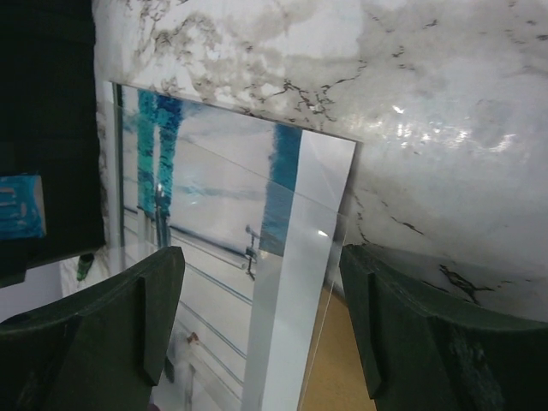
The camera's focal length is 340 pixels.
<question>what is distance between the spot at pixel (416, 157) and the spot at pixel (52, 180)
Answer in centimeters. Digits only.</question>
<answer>36.7</answer>
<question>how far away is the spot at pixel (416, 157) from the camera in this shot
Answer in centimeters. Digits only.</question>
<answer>12.6</answer>
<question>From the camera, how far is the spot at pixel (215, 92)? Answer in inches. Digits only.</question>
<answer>8.3</answer>
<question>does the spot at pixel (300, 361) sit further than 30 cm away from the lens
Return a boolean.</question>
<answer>False</answer>
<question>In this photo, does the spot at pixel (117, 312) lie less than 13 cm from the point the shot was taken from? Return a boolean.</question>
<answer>True</answer>
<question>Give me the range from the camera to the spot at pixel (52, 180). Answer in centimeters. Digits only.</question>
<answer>35.2</answer>
